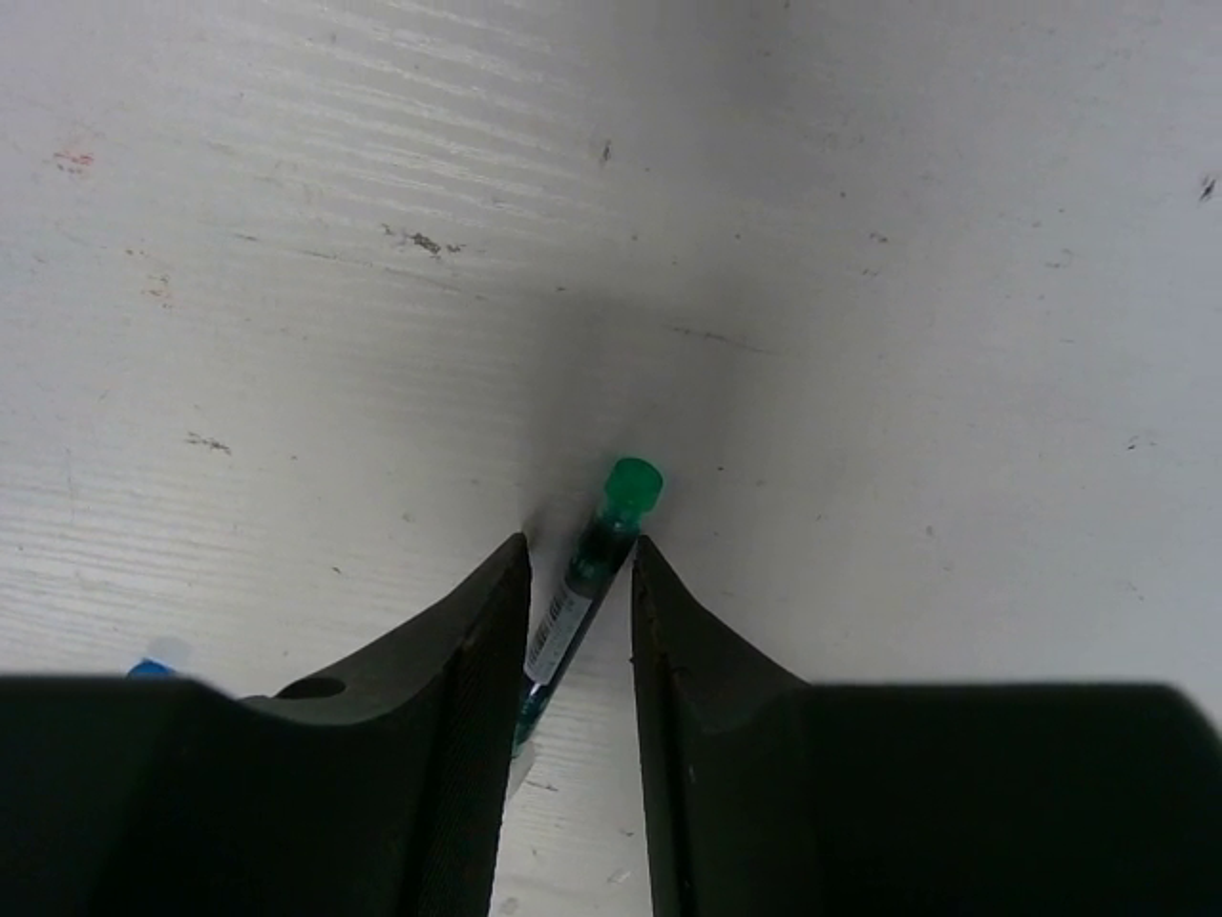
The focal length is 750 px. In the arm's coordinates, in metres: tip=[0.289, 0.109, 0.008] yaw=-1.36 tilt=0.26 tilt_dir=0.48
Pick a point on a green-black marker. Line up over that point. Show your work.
Green-black marker: pixel (634, 482)
Spot straight below the gripper: (579, 553)
Gap right in the image ≈ 0.011 m
Gap up in the image ≈ 0.022 m
Image right, in the arm's axes = (cos(yaw), sin(yaw)) = (cos(-1.36), sin(-1.36)) = (0.209, -0.978)
Image up, in the arm's axes = (-sin(yaw), cos(yaw)) = (0.978, 0.209)
Move = gap right × image right + gap up × image up = 0.011 × (0.209, -0.978) + 0.022 × (0.978, 0.209) = (0.024, -0.006) m
Goal = tip + move = (0.289, 0.109) + (0.024, -0.006) = (0.313, 0.103) m
Length of the move = √(0.024² + (-0.006)²) = 0.025 m
Lined up before the move (within 0.02 m)? 0.025 ≥ 0.02, so no
